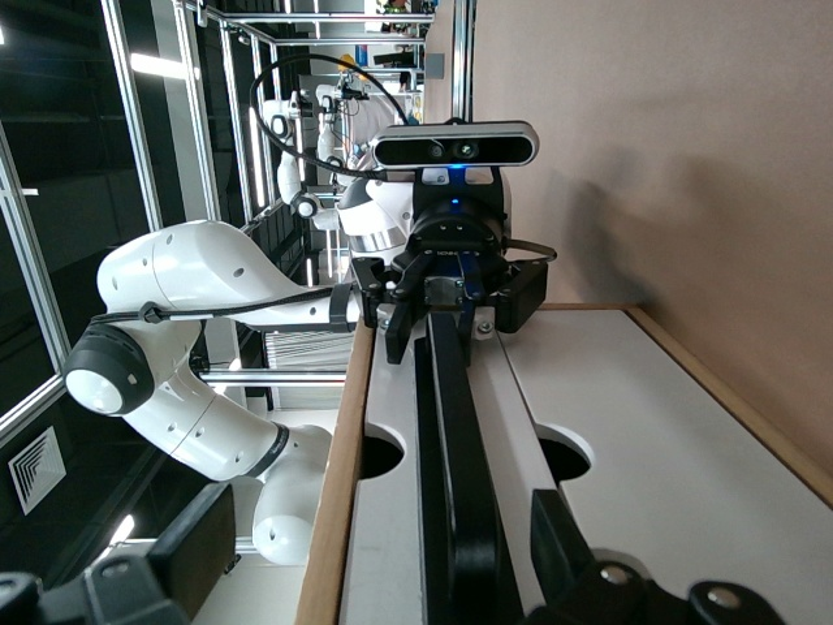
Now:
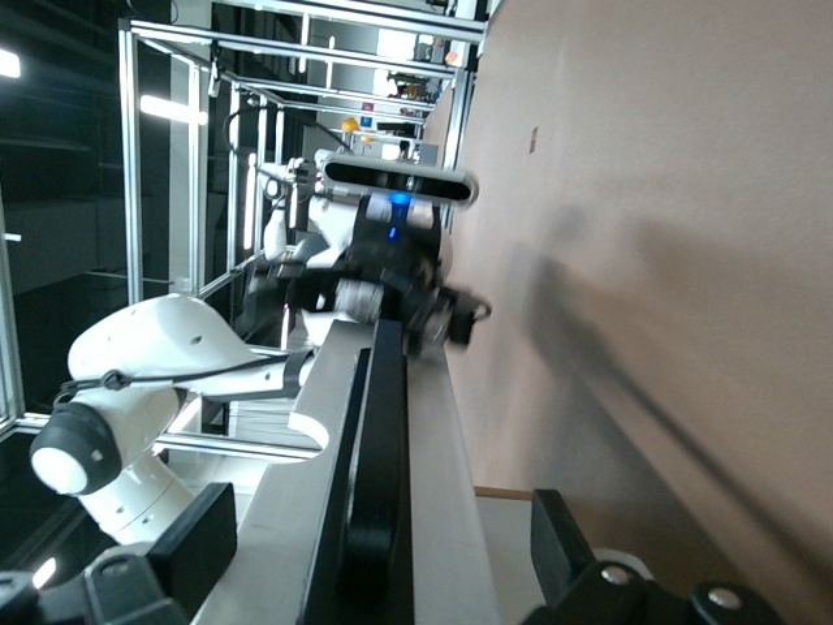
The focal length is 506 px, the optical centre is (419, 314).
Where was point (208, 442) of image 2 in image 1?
[252, 375]
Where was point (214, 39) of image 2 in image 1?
out of view
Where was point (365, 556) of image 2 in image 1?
moved
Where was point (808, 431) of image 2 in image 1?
out of view
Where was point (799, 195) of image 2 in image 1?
out of view
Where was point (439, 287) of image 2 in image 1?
moved
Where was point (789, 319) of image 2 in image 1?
out of view
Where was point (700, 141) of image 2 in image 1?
out of view
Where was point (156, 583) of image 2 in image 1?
on the gripper
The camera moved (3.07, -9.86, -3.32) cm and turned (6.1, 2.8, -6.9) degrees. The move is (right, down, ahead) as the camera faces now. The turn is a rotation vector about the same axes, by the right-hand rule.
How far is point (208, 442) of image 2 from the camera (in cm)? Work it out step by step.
Same point in image 1: (252, 375)
Lens distortion: small
Without the rotation = (252, 375) rotated by (-6.1, -2.8, 6.9) degrees = (211, 409)
Shift in y = 409 - 442 = -33 px
Pixels from centre = 409 - 314 = 95 px
Depth = (focal length * move down - pixels from centre * move ahead) / shift = (506 * (-9.86) - 95 * (-3.32)) / (-33) = (-4989.16 - (-315.4)) / (-33) = -4673.76 / (-33) = 141.6 cm
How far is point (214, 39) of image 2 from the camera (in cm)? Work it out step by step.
Same point in image 1: out of view, so can't triangulate
Depth by eye ≈ 171.4 cm
